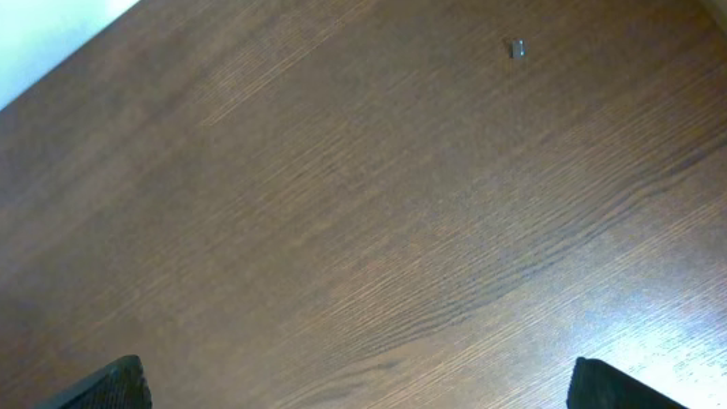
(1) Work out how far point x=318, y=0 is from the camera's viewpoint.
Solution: Approximately 16.2 in.
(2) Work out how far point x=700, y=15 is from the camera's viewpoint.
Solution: Approximately 14.4 in.
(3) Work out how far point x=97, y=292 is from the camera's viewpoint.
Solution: Approximately 16.7 in.
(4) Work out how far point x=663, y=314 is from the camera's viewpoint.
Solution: Approximately 14.0 in.
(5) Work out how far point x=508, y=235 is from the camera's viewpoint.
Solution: Approximately 14.8 in.
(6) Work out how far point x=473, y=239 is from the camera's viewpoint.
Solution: Approximately 14.9 in.
